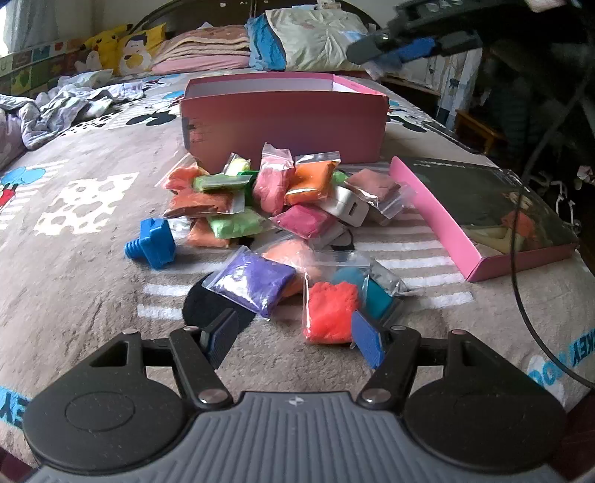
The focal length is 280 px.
When you look at this photo, can you tell me which of the two, pixel [105, 323] or pixel [295, 68], is positioned farther away from the camera that took it?
pixel [295, 68]

Report the depth value at pixel [453, 323].
203 mm

Distance from camera: which is greater, pixel [452, 94] or pixel [491, 256]?
pixel [452, 94]

Is it the case that pixel [230, 222] lies farther from the camera than pixel [115, 320]? Write 1 for yes and 0 for no.
1

what is distance between pixel [295, 68] and pixel [452, 94]
1111 mm

